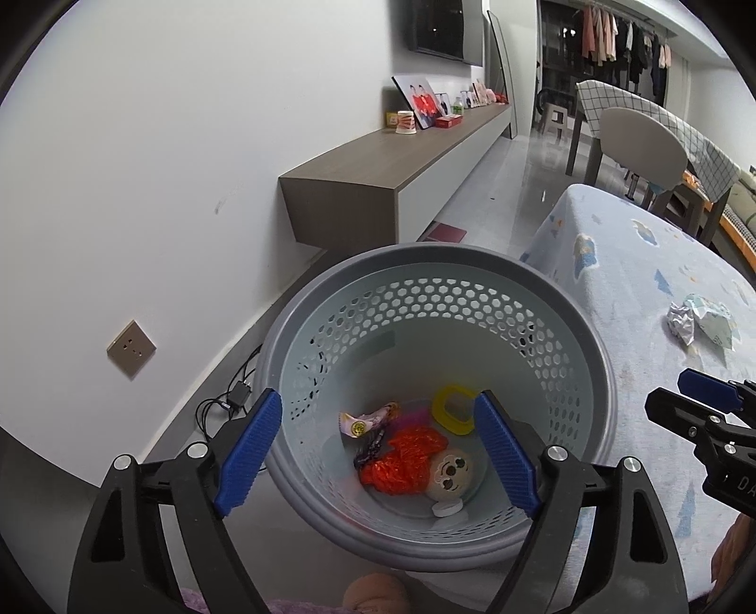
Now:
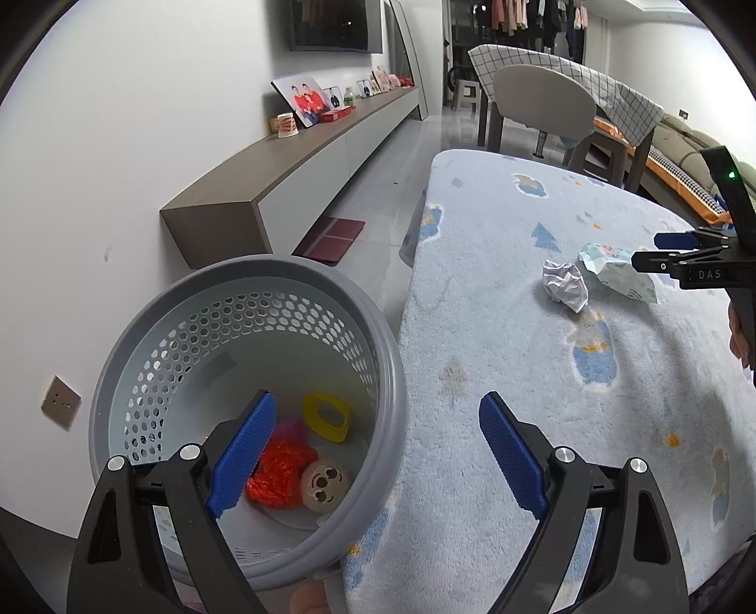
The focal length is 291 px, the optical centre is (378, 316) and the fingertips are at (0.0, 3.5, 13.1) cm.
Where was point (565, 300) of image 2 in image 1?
[682, 335]
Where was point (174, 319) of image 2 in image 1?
[355, 291]
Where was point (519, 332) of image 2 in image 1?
[657, 352]
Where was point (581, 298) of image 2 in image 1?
[691, 335]
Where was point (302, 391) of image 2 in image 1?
[442, 382]
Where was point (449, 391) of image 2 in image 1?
[626, 386]
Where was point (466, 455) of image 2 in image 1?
[637, 433]
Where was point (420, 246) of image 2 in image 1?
[587, 271]
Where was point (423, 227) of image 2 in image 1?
[585, 255]
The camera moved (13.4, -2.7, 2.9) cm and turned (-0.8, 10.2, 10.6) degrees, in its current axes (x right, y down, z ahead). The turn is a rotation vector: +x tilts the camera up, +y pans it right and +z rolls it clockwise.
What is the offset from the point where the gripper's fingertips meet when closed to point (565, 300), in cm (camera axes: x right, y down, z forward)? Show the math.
In image 1: (682, 335)
Lens distortion: too large to triangulate
Depth by eye ≈ 20.7 cm
Right of the camera ≈ 15.7 cm
Down from the camera ≈ -1.3 cm
Offset = (right, down, depth) - fingertips = (15.7, -1.3, 20.7) - (0.0, 3.5, 13.1) = (15.7, -4.8, 7.6) cm
Is that point where the fingertips would close? no
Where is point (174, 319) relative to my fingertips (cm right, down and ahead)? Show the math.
In image 1: (355, 291)
Lens distortion: too large to triangulate
Depth by eye ≈ 23.6 cm
Right of the camera ≈ -20.2 cm
Down from the camera ≈ 0.3 cm
Offset = (right, down, depth) - fingertips = (-20.2, 0.3, 23.6) - (0.0, 3.5, 13.1) = (-20.2, -3.2, 10.5) cm
Is that point where the fingertips would close? no
